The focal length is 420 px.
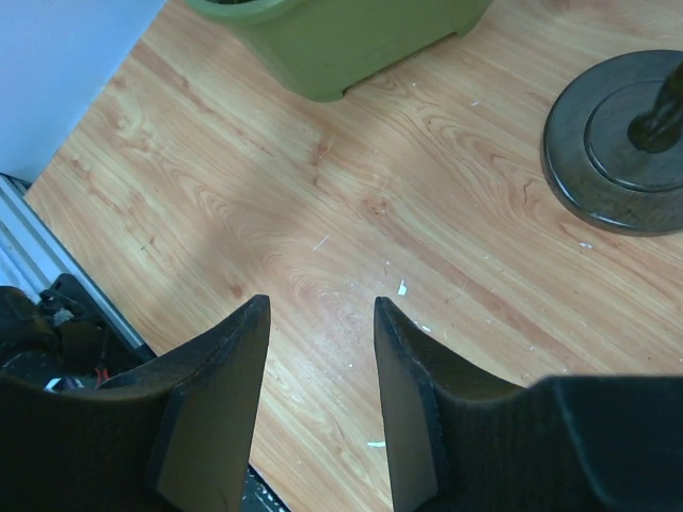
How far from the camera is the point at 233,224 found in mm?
455

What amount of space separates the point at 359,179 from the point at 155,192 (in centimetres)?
25.1

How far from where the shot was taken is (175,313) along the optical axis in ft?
1.502

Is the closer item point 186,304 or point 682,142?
point 682,142

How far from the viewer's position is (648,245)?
13.21 inches

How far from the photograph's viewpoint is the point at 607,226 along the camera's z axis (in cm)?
33.6

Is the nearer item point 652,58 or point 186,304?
point 652,58

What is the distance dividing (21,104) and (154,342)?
0.382m

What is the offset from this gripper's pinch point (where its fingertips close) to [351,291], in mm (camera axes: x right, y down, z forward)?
(19, 18, 254)

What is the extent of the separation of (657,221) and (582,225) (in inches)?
2.05

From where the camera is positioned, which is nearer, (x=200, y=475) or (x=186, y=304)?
(x=200, y=475)

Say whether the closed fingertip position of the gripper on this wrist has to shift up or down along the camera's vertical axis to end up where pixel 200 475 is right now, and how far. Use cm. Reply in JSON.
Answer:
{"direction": "down", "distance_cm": 2.2}

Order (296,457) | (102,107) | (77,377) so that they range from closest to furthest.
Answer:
(296,457) → (77,377) → (102,107)

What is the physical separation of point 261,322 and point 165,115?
462 millimetres

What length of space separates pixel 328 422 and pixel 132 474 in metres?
0.355

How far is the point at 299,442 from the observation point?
393mm

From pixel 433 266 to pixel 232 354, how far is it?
1.010 ft

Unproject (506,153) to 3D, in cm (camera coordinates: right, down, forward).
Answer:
(15.5, -9.3, 38.2)

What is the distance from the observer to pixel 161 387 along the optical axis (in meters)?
0.071

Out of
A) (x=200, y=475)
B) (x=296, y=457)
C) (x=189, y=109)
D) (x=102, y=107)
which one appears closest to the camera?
(x=200, y=475)

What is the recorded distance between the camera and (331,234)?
0.419 m

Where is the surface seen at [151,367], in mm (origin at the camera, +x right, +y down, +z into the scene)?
(-39, 24, 85)

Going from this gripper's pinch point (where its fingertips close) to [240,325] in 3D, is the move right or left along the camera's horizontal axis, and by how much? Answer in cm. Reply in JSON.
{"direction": "left", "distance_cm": 2.0}

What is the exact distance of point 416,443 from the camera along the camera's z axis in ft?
0.241

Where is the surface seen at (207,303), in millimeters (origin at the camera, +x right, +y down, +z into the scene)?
(-141, 54, 448)

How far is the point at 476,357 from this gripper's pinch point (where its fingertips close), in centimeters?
25.6

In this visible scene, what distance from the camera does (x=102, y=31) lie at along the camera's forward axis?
0.557m
